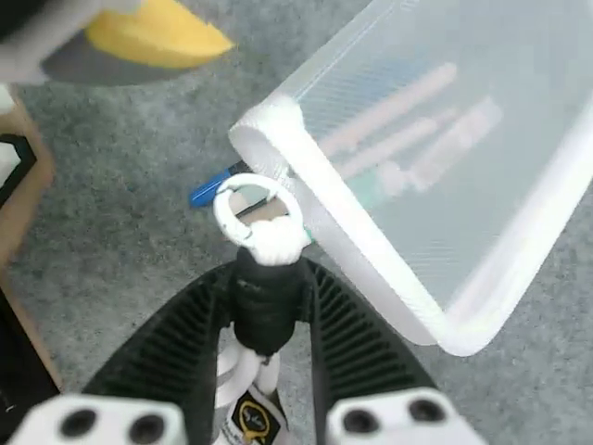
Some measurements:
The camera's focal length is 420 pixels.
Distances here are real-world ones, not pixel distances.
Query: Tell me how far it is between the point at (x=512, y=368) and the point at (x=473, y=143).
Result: 14.9 centimeters
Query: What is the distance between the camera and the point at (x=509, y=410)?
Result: 27.8 centimeters
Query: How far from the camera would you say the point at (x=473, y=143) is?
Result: 22.9 centimeters
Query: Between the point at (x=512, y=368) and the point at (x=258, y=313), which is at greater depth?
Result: the point at (x=512, y=368)
